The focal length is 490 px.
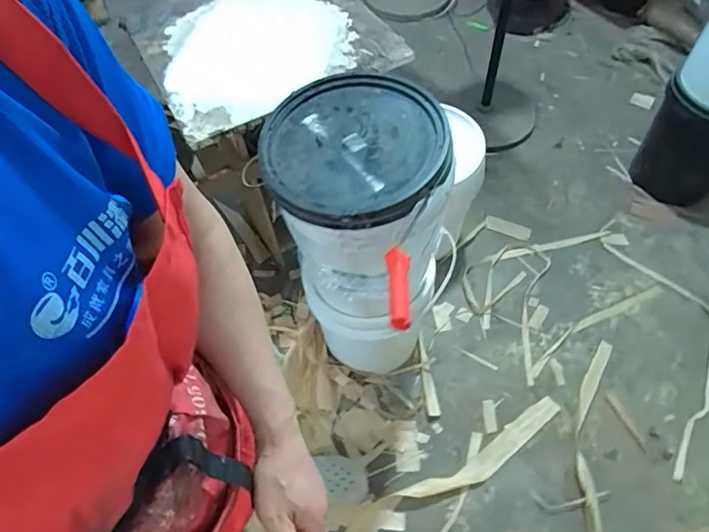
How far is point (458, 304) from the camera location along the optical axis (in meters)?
1.549

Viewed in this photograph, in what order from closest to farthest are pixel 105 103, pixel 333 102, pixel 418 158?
pixel 105 103
pixel 418 158
pixel 333 102

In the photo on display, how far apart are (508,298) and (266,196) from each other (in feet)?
2.697

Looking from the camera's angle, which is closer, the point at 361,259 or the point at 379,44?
the point at 361,259

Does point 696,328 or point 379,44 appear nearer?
point 379,44

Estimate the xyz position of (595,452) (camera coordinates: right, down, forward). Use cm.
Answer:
(64.4, 49.8, 129.6)

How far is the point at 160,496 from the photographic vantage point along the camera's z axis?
14.89 inches

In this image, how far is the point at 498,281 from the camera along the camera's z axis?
158.2 cm

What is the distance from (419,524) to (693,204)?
1677mm

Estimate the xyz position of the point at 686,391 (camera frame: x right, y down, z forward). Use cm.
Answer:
(89.9, 34.1, 131.4)

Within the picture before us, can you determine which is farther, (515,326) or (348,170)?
(515,326)

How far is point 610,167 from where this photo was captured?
190.1 centimetres

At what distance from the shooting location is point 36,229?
0.722 feet

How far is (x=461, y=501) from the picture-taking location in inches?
47.52

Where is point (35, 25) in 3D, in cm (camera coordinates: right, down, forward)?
(-14.0, -10.5, 21.3)

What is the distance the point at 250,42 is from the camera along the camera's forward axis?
128.9 cm

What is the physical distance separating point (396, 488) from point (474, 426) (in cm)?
26.9

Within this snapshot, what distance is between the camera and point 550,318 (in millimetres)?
1500

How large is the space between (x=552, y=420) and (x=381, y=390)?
46.5cm

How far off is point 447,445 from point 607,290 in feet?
2.405

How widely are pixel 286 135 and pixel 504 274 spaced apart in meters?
0.978

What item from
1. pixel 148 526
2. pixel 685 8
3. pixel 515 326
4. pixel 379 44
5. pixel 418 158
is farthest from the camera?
pixel 685 8

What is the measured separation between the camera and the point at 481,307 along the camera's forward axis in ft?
5.019
